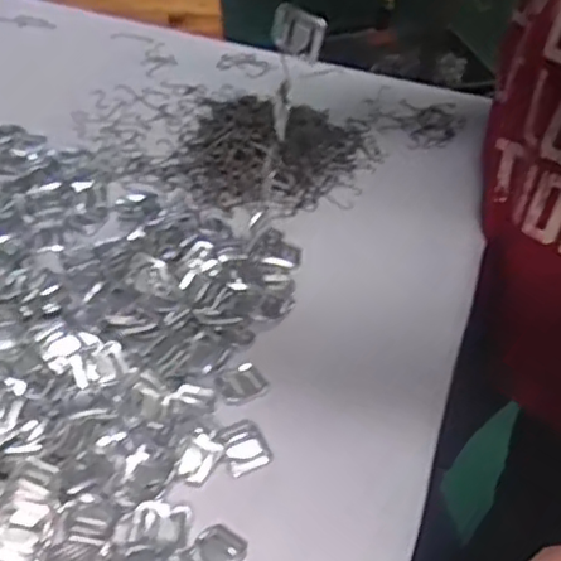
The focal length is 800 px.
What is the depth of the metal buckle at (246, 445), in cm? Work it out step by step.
Edges: (232, 424), (255, 470)
Physical size: about 3.5 cm
Size in pixels = sqrt((255 - 232)^2 + (470 - 424)^2) = 51 px
Distance from the camera = focal length * physical size / size in pixels = 800 * 3.5 / 51 = 54.9 cm
